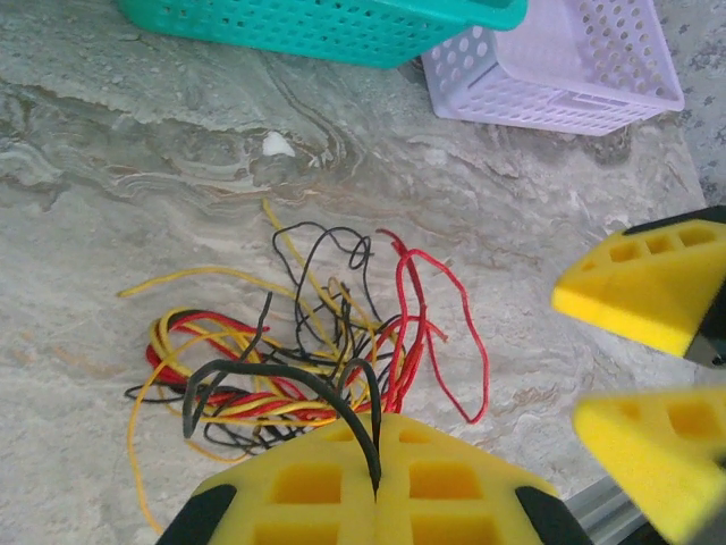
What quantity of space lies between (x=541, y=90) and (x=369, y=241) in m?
0.18

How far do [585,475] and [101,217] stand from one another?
39.6cm

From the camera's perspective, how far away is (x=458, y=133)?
379 mm

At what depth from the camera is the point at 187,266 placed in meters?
0.25

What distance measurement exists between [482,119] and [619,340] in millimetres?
246

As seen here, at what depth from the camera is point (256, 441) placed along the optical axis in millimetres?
244

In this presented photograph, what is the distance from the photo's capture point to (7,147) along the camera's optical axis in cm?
21.9

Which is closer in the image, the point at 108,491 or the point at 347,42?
the point at 108,491

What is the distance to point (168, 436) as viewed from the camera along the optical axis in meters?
0.23

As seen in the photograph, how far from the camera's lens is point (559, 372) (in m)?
0.37

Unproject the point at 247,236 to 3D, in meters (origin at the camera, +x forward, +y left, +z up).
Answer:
(0.269, 0.073, 0.022)

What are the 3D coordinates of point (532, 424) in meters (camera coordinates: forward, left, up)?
(0.346, -0.128, -0.118)

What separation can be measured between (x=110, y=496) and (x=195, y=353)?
2.97 inches

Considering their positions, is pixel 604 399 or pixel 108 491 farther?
pixel 108 491

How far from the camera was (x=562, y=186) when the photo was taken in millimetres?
434

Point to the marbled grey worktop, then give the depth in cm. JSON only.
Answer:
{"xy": [137, 149], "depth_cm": 24.9}

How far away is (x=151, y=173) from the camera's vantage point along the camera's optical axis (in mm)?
250

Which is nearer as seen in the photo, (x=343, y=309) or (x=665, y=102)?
(x=343, y=309)
